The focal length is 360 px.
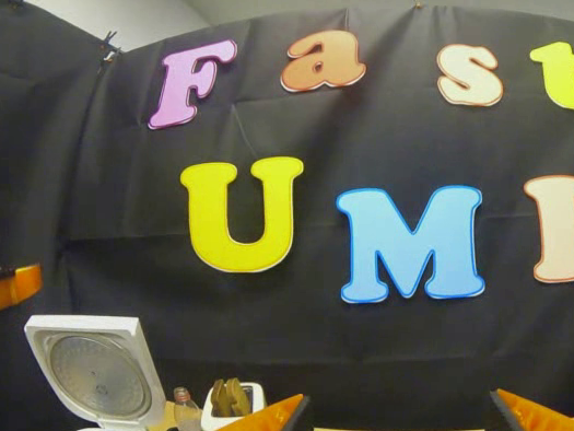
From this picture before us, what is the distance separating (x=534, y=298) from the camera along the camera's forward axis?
0.67 metres

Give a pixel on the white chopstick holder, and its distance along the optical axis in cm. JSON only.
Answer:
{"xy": [230, 407], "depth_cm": 57.9}

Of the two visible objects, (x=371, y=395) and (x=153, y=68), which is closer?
(x=371, y=395)

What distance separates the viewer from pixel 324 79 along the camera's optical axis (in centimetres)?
90.8

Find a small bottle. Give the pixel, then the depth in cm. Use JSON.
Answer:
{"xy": [186, 409], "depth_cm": 56.8}

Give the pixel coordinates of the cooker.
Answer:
[93,398]

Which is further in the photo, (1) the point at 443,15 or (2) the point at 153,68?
(2) the point at 153,68

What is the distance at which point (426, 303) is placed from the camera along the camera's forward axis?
0.76m

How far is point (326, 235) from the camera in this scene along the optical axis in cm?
84.6

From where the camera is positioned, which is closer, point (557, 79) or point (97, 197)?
point (557, 79)

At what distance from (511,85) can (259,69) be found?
71.8 cm

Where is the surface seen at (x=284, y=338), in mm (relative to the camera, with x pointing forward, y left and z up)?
(841, 19, -344)

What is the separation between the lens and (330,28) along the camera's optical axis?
0.94 meters

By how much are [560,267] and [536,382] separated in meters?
0.35

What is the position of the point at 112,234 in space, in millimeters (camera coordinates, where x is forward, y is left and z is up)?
(991, 552, -47)

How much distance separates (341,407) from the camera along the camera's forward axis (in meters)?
0.78

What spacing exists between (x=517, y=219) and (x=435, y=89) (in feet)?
1.47

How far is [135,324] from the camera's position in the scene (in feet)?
1.54

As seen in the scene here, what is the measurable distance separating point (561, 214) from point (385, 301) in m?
0.51

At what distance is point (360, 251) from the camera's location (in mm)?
817
